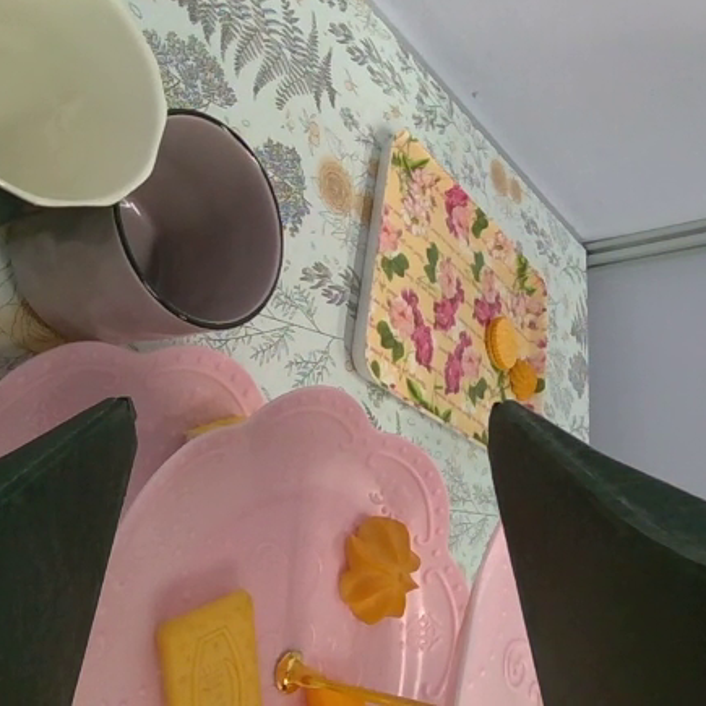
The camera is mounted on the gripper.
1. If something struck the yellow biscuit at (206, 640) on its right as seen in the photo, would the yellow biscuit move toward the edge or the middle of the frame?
the edge
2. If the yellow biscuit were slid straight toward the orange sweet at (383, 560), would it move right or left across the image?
right
